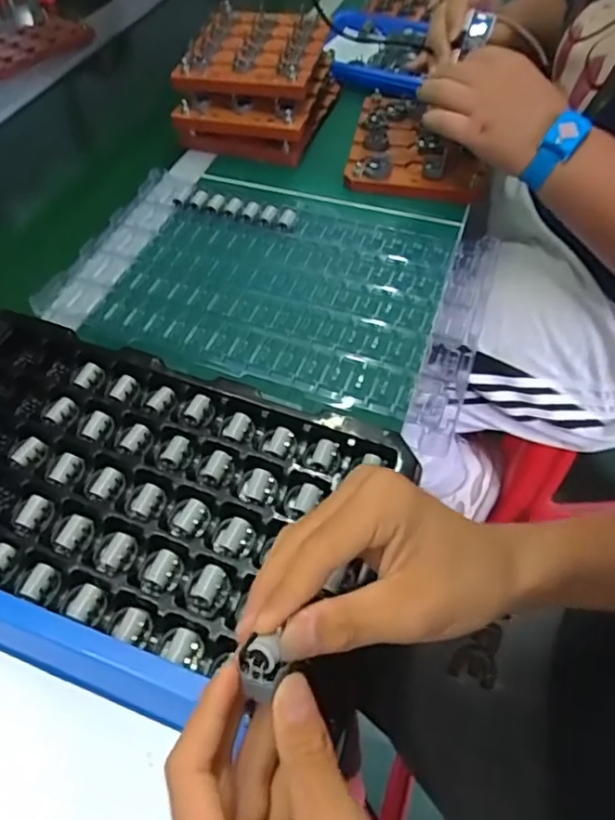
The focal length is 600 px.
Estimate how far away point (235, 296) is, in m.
0.532
